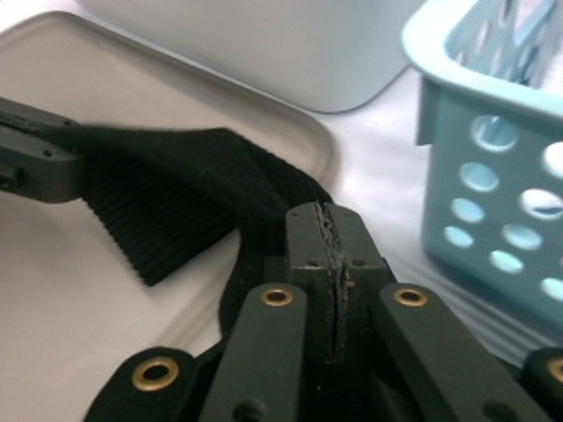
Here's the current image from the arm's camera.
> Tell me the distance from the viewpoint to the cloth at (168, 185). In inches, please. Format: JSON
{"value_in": 6.4}
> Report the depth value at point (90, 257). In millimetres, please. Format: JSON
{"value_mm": 168}
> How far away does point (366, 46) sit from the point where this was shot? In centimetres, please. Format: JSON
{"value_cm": 16.3}
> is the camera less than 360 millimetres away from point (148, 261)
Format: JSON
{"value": true}
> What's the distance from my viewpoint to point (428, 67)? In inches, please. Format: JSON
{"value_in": 3.1}
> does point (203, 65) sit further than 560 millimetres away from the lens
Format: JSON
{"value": false}
